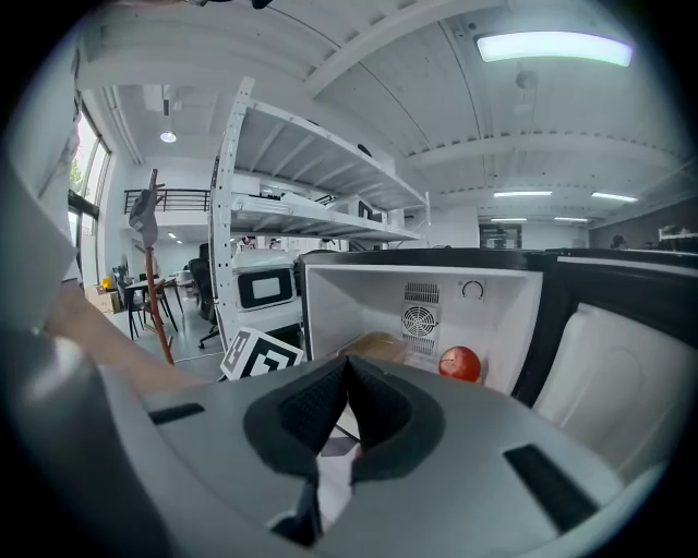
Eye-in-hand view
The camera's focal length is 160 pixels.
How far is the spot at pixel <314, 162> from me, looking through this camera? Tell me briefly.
The spot at pixel <314, 162> has a depth from the camera of 91.6 cm.
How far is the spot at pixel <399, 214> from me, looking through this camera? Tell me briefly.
The spot at pixel <399, 214> has a depth from the camera of 215.4 cm.
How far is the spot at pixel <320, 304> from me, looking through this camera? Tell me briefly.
The spot at pixel <320, 304> has a depth from the camera of 37.4 cm.
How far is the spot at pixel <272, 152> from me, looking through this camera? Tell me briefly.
The spot at pixel <272, 152> has a depth from the camera of 74.8 cm.
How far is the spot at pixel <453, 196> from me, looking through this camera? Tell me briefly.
The spot at pixel <453, 196> has a depth from the camera of 364.2 cm.
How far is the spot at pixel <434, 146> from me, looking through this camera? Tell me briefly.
The spot at pixel <434, 146> has a depth from the camera of 195.0 cm.
